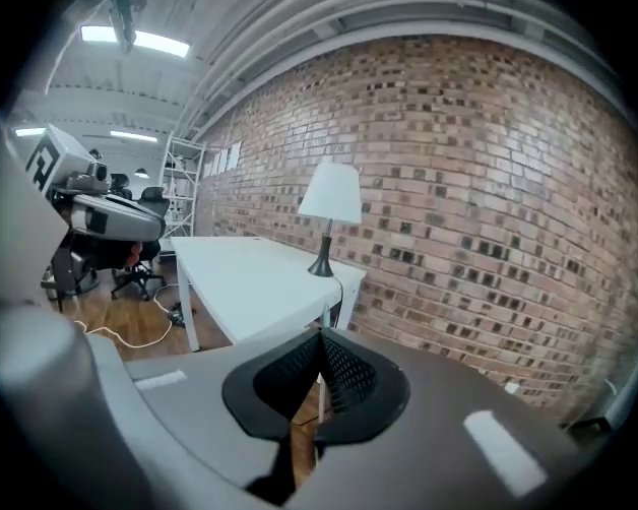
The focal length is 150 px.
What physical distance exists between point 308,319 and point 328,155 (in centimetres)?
83.3

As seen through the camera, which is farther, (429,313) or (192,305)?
(192,305)

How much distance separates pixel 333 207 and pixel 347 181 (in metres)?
0.10

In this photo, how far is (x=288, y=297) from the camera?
356 millimetres

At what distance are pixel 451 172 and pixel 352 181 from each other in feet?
1.55

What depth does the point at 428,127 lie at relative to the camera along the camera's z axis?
1.596ft

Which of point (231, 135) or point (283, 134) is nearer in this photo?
point (283, 134)

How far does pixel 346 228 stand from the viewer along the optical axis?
2.477 feet

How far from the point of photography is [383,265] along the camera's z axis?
672mm

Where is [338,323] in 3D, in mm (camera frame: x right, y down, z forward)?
(94, 328, 694)

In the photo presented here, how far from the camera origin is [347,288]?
542mm

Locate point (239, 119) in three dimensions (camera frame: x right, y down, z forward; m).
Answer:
(-0.938, -1.591, 1.320)

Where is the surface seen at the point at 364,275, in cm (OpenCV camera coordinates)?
(20.7, 9.6, 68.3)

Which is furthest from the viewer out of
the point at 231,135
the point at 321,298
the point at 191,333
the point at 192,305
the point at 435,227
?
the point at 231,135

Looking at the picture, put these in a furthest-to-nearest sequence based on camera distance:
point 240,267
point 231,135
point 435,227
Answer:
point 231,135
point 435,227
point 240,267

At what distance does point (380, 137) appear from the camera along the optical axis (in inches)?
24.15

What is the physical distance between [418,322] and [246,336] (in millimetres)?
708

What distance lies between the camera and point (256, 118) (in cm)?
112.9

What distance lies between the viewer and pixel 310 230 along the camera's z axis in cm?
87.6

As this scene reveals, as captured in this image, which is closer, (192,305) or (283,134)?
(283,134)

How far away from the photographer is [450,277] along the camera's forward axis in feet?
1.71

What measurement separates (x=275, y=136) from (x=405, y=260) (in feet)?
4.07

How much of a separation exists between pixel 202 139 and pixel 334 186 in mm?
3481
